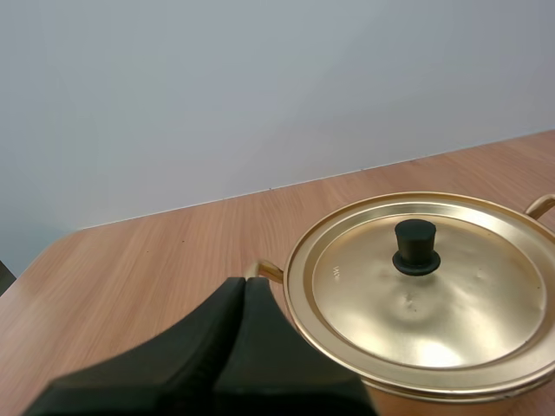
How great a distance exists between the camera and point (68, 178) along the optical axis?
47.2 cm

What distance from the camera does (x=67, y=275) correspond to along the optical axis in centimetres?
41.4

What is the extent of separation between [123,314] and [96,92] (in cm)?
27.3

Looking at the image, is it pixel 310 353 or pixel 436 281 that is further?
pixel 436 281

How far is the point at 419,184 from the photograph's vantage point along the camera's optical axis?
17.16 inches

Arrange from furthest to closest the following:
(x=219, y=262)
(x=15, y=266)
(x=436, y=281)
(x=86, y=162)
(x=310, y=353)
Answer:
(x=15, y=266) → (x=86, y=162) → (x=219, y=262) → (x=436, y=281) → (x=310, y=353)

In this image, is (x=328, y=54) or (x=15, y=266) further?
(x=15, y=266)

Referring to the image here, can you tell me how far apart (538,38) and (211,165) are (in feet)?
1.487

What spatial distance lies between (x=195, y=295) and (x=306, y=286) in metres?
0.173

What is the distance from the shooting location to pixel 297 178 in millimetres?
498

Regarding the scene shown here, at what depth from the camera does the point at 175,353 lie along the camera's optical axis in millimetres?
67

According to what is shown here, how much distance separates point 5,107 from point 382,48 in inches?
18.68

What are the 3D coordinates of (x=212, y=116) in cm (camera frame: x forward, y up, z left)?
(44.4, 12.0, 9.3)

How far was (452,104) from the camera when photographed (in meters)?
0.457

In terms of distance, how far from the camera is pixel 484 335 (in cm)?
15.6

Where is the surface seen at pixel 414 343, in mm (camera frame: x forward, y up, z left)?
(161, -66, -63)

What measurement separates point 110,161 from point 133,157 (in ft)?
0.107

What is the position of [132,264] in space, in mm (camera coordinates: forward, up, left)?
(407, -70, 183)

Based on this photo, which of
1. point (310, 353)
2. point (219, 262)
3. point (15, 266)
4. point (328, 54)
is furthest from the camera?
point (15, 266)

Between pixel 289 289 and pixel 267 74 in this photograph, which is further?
pixel 267 74

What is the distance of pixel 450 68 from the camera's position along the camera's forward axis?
0.433 m

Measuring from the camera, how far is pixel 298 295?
19.7cm

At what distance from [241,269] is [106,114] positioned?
27.1 centimetres
